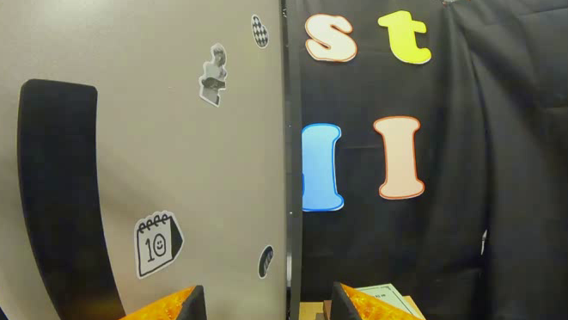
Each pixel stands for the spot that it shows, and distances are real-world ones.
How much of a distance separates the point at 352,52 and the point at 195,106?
829mm

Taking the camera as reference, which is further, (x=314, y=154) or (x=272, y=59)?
(x=314, y=154)

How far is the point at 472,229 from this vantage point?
0.753m

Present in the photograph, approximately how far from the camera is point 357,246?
2.723 feet

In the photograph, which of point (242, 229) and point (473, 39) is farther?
point (473, 39)

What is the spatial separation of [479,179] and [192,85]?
93.2 cm

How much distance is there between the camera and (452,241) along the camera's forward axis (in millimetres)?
781

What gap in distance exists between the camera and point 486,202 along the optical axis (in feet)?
2.367

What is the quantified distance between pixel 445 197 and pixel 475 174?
5.65 inches

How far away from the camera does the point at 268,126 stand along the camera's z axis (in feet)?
1.001

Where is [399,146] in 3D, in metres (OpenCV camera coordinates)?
(0.376, -0.053, 0.834)

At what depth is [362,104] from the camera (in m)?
0.846

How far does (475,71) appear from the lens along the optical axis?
762 millimetres

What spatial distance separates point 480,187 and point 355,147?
0.473 meters

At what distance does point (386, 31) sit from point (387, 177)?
60.7cm

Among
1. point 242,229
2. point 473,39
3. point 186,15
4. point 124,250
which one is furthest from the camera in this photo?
point 473,39

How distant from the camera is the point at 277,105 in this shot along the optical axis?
1.077 ft

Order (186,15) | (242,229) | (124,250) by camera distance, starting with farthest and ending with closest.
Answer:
(242,229), (186,15), (124,250)

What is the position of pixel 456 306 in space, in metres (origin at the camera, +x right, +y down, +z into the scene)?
(0.661, 0.598, 0.728)

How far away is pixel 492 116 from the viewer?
700 mm

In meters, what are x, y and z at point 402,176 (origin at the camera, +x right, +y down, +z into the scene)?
(0.387, 0.057, 0.829)

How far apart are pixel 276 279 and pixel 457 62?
101.4cm
